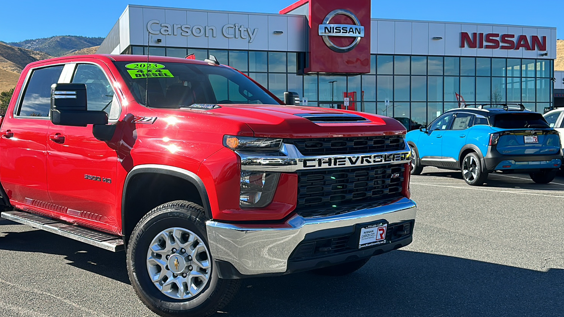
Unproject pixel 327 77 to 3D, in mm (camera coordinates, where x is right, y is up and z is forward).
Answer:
(3029, 5398, 39257)

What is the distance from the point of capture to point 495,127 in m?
12.2

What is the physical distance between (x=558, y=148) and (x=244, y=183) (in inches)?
411

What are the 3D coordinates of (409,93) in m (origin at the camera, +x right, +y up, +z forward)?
(8.85, 4.52, 41.44)

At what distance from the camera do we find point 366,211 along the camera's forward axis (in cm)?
424

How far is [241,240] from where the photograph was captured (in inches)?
148

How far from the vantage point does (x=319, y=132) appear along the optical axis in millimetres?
3993

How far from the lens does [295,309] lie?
4.51 meters

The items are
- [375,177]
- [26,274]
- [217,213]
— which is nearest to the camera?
[217,213]

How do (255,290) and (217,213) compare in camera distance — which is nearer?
(217,213)

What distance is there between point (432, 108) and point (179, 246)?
39677 mm

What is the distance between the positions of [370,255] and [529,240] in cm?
360

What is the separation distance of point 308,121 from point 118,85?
1770 mm

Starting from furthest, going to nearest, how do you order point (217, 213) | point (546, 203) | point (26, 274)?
1. point (546, 203)
2. point (26, 274)
3. point (217, 213)

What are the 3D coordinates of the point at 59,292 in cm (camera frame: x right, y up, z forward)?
(-186, -112, 485)

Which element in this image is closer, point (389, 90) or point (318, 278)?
point (318, 278)

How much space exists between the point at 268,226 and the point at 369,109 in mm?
37469

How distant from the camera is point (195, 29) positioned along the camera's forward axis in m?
34.6

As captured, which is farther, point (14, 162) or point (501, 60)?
point (501, 60)

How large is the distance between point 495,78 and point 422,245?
39.3 metres

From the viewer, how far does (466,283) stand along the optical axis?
5.23 metres

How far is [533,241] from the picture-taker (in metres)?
7.01

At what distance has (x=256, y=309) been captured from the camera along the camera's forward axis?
14.7 ft
